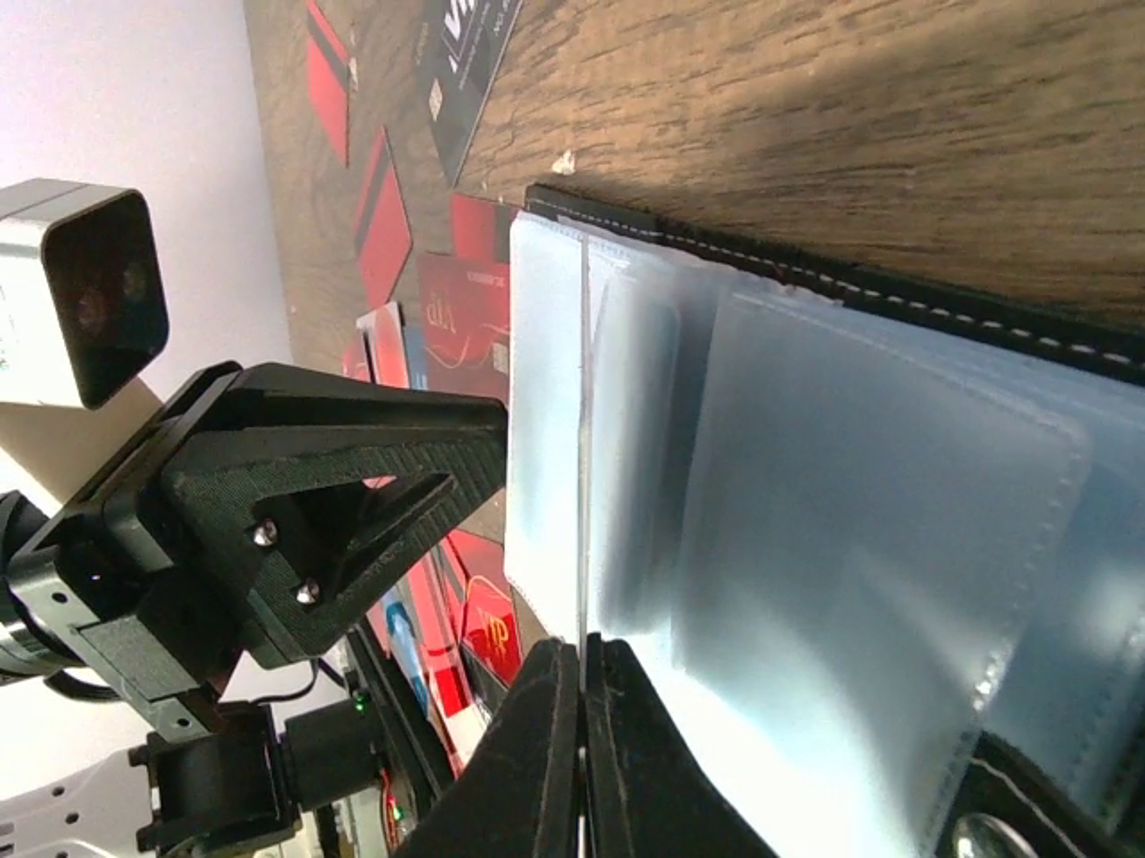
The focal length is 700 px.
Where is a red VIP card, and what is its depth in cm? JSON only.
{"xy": [383, 240], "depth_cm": 30.1}
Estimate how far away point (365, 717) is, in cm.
48.2
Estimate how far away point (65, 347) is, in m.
0.149
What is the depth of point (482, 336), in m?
0.215
